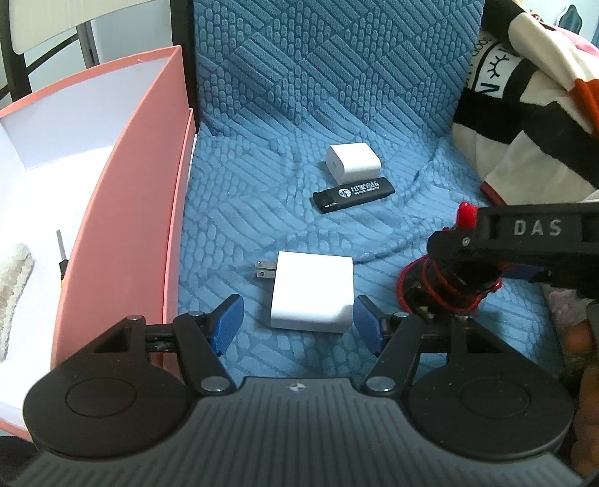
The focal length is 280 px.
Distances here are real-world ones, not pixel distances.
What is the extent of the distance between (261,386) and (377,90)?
1.170 feet

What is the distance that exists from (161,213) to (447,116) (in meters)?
0.383

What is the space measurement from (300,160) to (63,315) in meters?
0.265

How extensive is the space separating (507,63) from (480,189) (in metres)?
0.194

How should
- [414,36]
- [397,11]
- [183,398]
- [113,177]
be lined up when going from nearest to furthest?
[183,398], [113,177], [397,11], [414,36]

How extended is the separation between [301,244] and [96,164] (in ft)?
0.925

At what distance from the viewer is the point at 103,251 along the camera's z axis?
94 mm

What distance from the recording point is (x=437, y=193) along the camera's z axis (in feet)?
0.934

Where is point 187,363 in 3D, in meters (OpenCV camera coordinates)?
(-0.030, 0.035, 0.067)

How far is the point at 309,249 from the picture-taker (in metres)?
0.228

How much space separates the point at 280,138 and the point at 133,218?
0.744 ft

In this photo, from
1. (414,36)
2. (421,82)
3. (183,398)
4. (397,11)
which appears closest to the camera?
(183,398)

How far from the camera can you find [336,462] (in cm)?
3.9

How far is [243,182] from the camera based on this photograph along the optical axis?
273mm

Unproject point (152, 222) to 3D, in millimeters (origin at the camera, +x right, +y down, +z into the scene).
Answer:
(-92, -9, 159)

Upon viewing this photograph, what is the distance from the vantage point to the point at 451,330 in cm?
8.4

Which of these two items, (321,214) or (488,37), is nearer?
(321,214)

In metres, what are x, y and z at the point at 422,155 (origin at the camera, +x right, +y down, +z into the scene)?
(0.160, -0.105, 0.330)

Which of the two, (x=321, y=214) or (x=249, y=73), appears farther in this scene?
(x=249, y=73)

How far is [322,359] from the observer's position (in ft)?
0.573

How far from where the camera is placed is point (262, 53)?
0.864 ft

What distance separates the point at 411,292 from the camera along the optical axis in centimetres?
18.5
